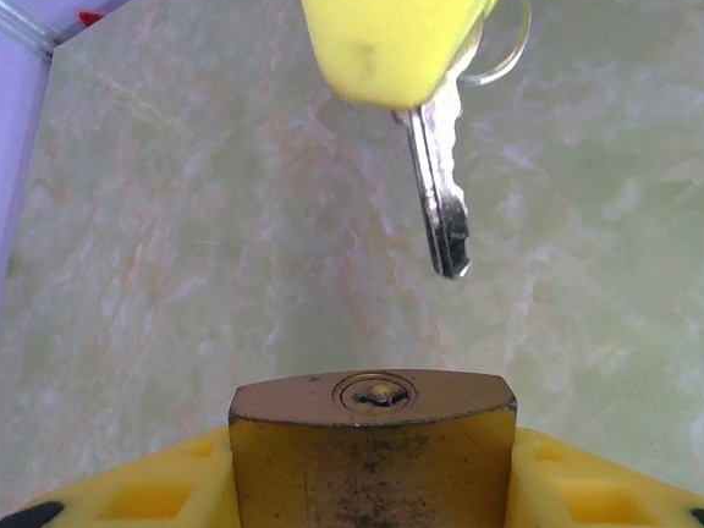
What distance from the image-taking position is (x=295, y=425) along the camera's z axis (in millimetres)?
74

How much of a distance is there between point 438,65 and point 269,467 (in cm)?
6.4

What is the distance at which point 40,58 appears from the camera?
0.68 metres

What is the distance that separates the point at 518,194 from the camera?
0.27 metres

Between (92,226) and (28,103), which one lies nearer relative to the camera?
(92,226)

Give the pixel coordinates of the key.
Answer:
(441, 204)

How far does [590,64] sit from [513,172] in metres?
0.08

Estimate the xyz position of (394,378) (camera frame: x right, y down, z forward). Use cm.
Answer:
(0.8, 2.1, 8.7)

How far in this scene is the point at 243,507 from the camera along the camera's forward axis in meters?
0.08

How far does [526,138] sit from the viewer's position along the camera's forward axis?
28.3cm

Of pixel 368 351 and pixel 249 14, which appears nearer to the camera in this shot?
pixel 368 351

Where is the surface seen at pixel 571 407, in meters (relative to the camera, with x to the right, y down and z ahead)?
(0.107, 0.070, 0.227)

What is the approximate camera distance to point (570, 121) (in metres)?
0.27

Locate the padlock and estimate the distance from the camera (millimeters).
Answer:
(373, 472), 73 millimeters

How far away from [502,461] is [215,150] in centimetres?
39.6

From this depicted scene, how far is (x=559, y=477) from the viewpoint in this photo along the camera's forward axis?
66mm

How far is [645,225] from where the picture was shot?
23.6 centimetres

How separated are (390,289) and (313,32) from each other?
0.790 ft

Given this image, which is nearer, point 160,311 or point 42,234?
point 160,311
